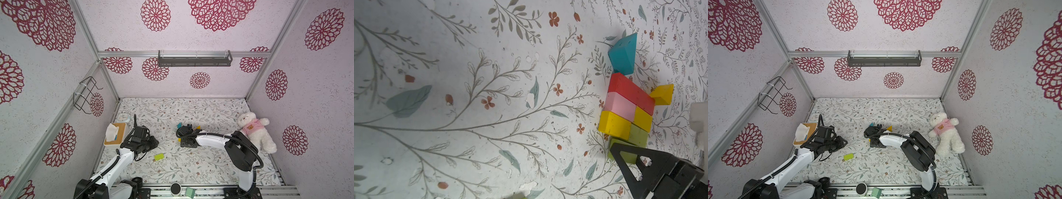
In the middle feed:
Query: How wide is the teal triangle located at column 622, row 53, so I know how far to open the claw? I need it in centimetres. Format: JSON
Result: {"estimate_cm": 3.9}
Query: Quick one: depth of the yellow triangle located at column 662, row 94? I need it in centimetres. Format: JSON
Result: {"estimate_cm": 30.0}
